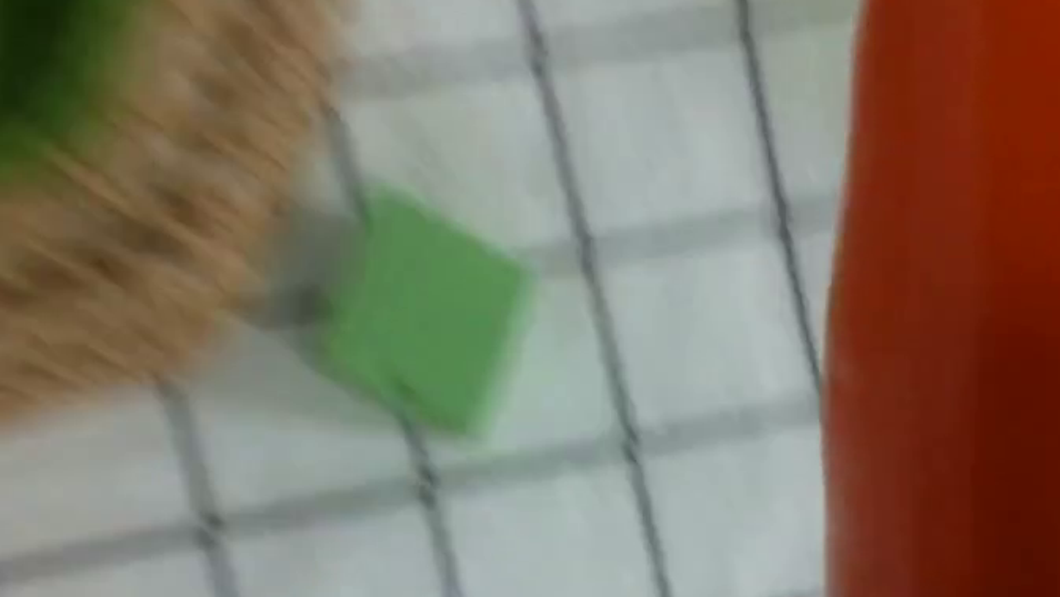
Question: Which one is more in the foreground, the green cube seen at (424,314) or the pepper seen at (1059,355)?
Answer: The pepper.

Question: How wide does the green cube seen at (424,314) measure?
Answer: About 3.7 cm.

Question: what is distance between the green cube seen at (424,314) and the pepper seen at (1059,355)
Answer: About 19.9 cm.

